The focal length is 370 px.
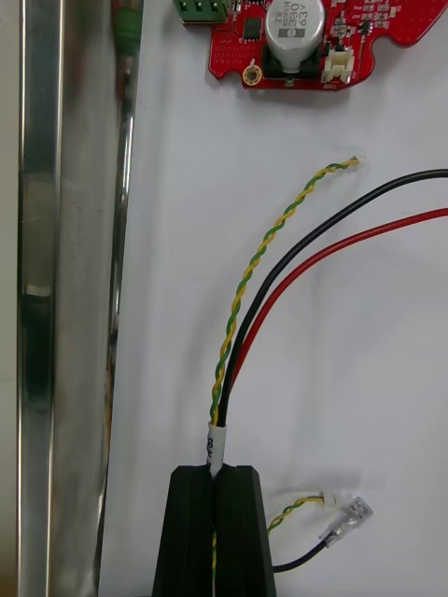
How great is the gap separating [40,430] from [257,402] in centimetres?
7.6

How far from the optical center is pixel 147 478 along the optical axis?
0.148 meters

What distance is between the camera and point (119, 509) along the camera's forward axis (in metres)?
0.151

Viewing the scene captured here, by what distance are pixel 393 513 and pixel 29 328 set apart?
15.6 cm

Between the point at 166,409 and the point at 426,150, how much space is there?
0.433ft

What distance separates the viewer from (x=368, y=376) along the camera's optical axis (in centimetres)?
13.9

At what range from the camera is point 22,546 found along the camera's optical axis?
0.121m

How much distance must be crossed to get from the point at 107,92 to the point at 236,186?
0.165 feet

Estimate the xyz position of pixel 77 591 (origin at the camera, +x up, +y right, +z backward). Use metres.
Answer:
(-0.115, -0.054, -0.142)

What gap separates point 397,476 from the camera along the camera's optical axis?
0.479 ft

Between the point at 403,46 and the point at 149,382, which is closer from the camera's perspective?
the point at 403,46

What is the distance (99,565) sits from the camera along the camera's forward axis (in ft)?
0.503

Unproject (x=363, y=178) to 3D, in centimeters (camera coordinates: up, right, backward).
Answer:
(4.1, 5.1, -12.6)

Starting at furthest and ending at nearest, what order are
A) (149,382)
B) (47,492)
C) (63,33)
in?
(149,382)
(47,492)
(63,33)

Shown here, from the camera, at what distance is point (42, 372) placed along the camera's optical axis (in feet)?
0.359

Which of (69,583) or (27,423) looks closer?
(27,423)

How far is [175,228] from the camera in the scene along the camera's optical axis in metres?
0.132

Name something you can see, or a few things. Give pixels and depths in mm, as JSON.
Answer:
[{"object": "circuit board", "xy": [333, 39], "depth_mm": 111}, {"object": "tray wall", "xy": [56, 280], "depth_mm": 105}]
